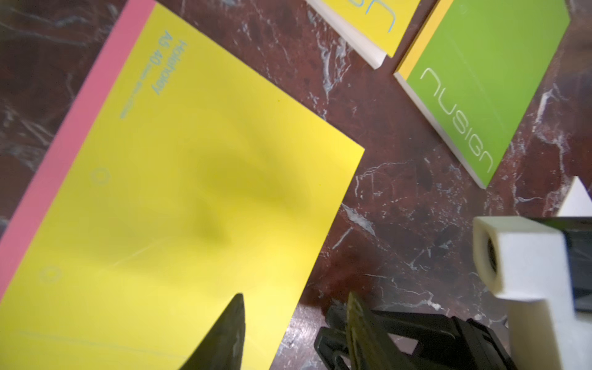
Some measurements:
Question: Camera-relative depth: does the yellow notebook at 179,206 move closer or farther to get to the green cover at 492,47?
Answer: Farther

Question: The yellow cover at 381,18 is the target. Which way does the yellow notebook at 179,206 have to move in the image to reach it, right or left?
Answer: Right

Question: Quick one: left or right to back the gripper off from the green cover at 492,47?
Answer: Left

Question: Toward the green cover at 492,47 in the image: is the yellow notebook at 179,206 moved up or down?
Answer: Up

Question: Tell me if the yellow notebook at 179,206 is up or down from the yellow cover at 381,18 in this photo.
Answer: Down

